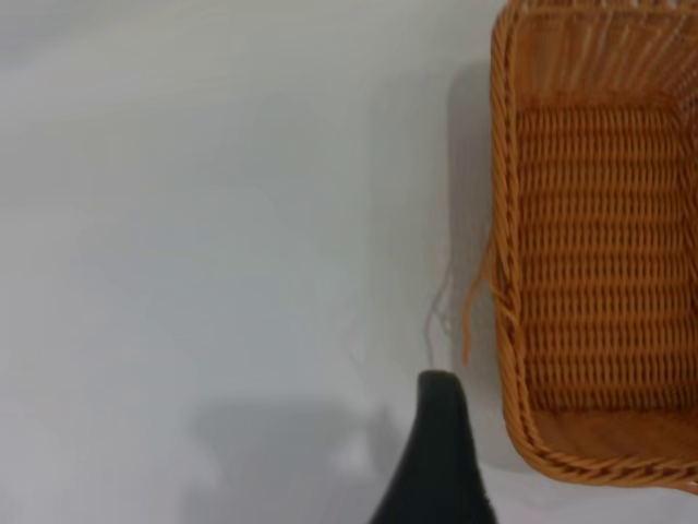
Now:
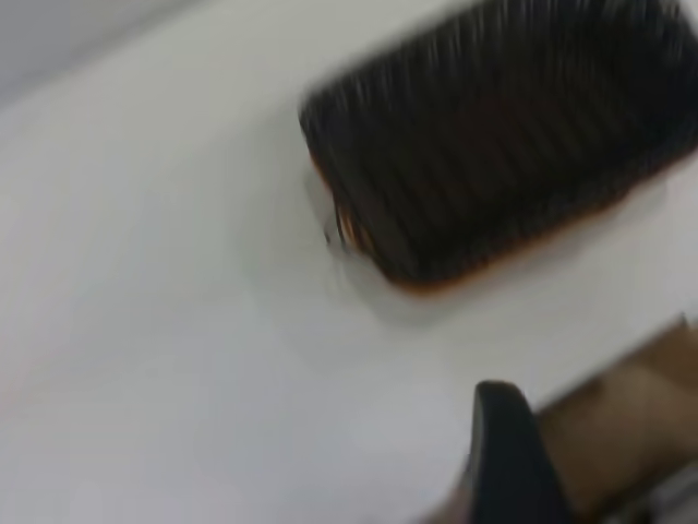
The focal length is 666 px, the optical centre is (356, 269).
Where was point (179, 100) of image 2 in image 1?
[353, 69]
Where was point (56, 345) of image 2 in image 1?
[95, 327]
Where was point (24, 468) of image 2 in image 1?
[1, 474]
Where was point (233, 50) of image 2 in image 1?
[442, 30]
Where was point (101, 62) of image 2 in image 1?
out of view
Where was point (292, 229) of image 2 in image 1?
[436, 294]
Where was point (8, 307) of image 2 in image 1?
[53, 253]
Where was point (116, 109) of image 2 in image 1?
[272, 49]
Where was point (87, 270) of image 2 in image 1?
[168, 244]
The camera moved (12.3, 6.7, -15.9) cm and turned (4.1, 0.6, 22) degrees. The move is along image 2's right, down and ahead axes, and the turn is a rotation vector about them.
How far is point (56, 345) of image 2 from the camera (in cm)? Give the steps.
In image 1: (95, 327)
Lens distortion: small
Without the rotation = (95, 327) rotated by (-4.1, -0.6, -22) degrees = (134, 472)
Parallax in y = 472 - 345 = 127 px
Pixels from centre = 472 - 269 = 203 px
Depth = (focal length · move down - pixels from centre · move ahead) / parallax = (666 · 6.7 - 203 · (-15.9)) / 127 = (4462.2 - (-3227.7)) / 127 = 7689.9 / 127 = 60.6 cm
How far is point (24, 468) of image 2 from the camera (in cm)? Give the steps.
In image 1: (1, 474)
Lens distortion: small
Without the rotation = (1, 474) rotated by (-4.1, -0.6, -22) degrees = (97, 653)
Parallax in y = 653 - 468 = 185 px
Pixels from centre = 653 - 269 = 384 px
Depth = (focal length · move down - pixels from centre · move ahead) / parallax = (666 · 6.7 - 384 · (-15.9)) / 185 = (4462.2 - (-6105.6)) / 185 = 10567.8 / 185 = 57.1 cm
